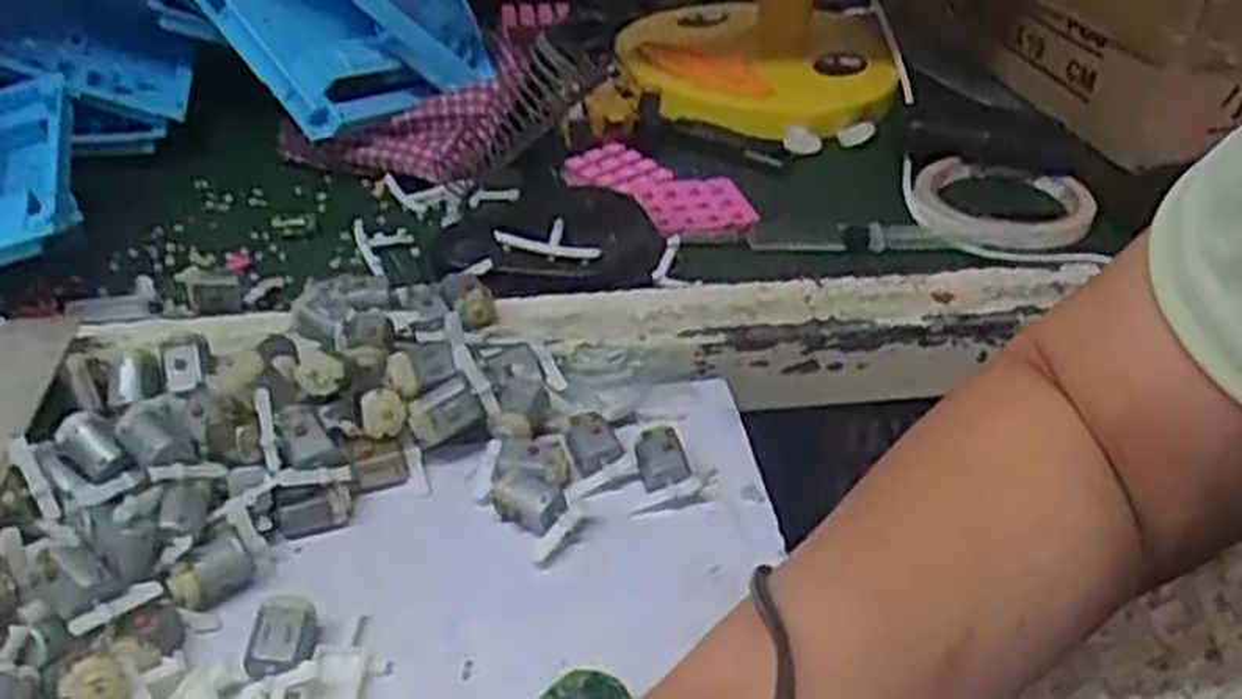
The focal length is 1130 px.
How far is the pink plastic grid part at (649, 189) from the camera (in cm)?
64.1
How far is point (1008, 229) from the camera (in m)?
0.635
